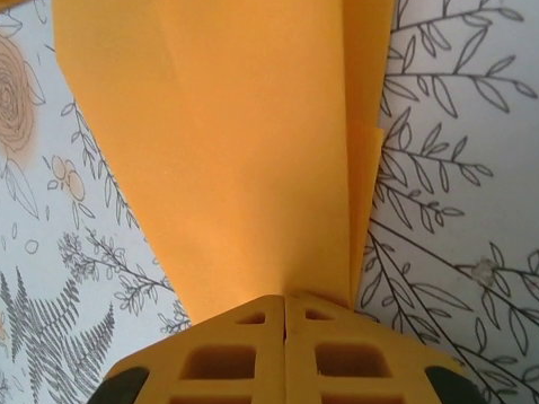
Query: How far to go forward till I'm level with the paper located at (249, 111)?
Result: Close to 0.012 m.
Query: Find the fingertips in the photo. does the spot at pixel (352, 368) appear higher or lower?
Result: In the photo, the spot at pixel (352, 368) appears lower than the fingertips.
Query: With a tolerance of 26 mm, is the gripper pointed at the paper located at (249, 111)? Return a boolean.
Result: false
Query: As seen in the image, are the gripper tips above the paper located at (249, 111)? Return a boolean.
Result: False.
